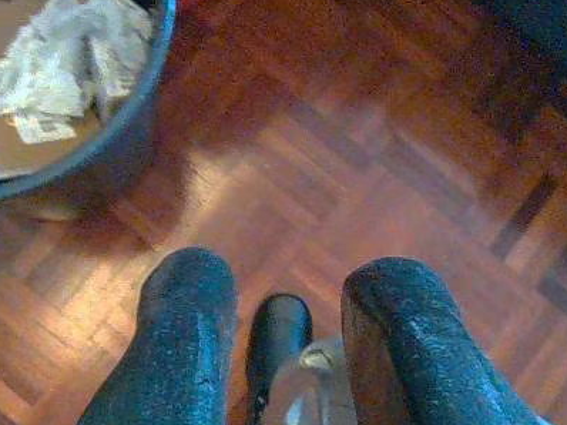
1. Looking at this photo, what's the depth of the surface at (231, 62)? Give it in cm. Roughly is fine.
69 centimetres.
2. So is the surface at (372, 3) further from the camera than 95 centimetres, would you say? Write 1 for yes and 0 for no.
0
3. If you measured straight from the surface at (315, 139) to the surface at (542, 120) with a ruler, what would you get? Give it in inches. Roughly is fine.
11 inches.
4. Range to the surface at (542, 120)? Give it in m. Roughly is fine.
0.73 metres.
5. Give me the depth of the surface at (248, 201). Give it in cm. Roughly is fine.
67 centimetres.
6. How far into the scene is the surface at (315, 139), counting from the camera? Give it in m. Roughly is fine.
0.69 metres.
